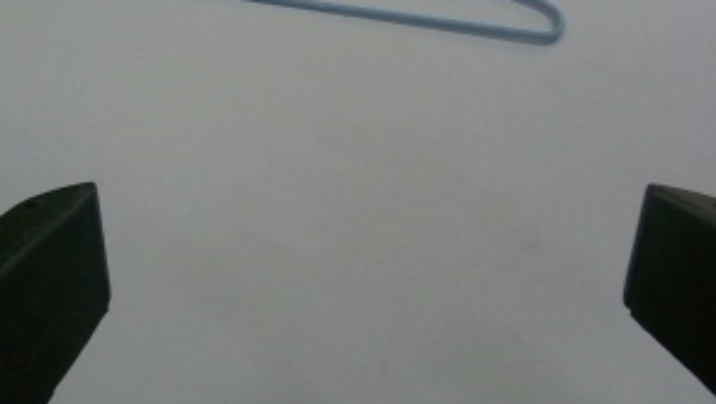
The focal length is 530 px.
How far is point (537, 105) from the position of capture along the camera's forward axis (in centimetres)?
26.1

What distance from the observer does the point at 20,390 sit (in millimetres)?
64

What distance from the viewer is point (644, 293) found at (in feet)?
0.312

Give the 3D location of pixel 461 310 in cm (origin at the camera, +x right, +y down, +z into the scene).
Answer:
(3.8, 4.0, 20.5)

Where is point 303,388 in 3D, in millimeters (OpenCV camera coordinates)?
(-20, 66, 191)

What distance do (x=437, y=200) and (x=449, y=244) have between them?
2.2 cm

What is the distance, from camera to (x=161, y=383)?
192 mm

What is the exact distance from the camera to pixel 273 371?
194 millimetres

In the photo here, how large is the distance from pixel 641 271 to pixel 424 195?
14.1 centimetres

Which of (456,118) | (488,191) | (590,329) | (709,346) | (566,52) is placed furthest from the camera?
(566,52)

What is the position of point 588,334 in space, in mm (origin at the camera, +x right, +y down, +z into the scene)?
(82, 47, 199)

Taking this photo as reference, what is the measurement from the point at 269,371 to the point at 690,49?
0.850 feet

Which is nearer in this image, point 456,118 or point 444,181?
point 444,181

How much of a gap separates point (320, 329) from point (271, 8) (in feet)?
0.665

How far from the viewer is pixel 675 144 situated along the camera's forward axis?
245mm

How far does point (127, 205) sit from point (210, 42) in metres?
0.114

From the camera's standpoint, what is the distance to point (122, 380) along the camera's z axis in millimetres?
193

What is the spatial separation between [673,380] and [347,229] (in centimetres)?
12.6

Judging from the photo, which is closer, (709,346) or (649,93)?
(709,346)

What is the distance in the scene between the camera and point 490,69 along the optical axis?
0.277 m

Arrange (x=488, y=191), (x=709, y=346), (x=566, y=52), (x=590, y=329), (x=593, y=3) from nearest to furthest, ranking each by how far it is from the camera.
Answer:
1. (x=709, y=346)
2. (x=590, y=329)
3. (x=488, y=191)
4. (x=566, y=52)
5. (x=593, y=3)

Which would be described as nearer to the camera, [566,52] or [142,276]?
[142,276]

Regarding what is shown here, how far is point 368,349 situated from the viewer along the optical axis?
0.649 ft
